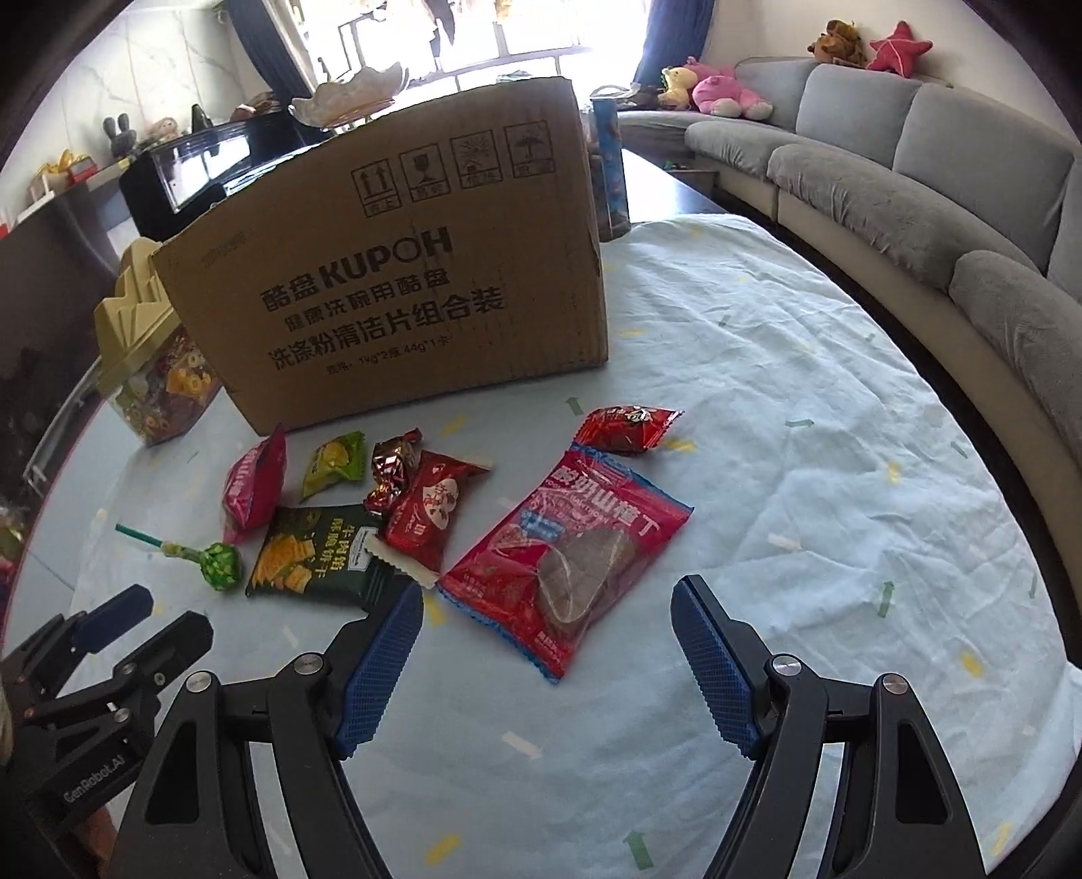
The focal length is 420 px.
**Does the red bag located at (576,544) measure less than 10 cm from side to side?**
yes

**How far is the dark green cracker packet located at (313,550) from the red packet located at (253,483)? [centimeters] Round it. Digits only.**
4

